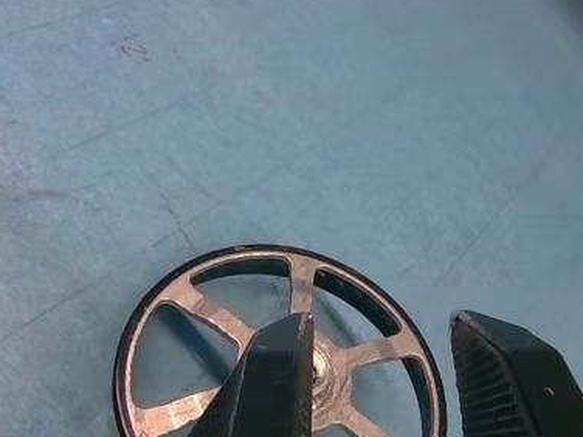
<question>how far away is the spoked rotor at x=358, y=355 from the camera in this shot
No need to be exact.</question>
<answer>About 15 centimeters</answer>
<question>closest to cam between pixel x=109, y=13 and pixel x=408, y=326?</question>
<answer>Pixel x=408, y=326</answer>
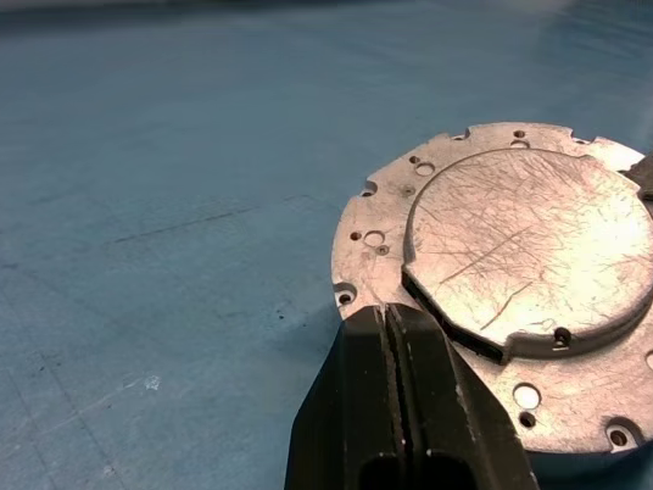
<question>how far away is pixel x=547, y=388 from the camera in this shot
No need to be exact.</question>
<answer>About 9 centimeters</answer>
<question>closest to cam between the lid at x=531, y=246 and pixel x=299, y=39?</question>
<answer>The lid at x=531, y=246</answer>
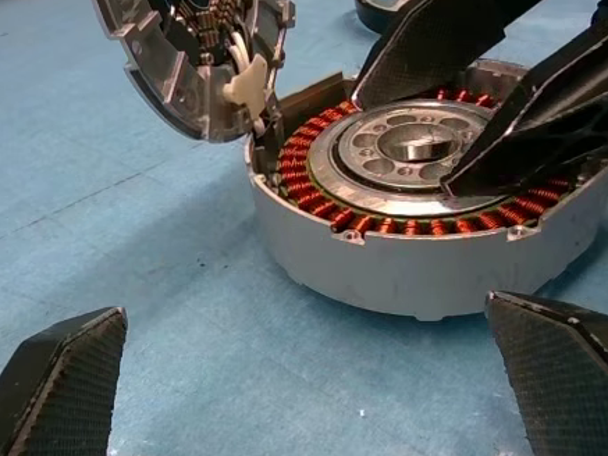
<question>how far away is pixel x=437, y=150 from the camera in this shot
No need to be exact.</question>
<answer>About 15 centimeters</answer>
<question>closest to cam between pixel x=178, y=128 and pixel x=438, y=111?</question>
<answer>Pixel x=178, y=128</answer>
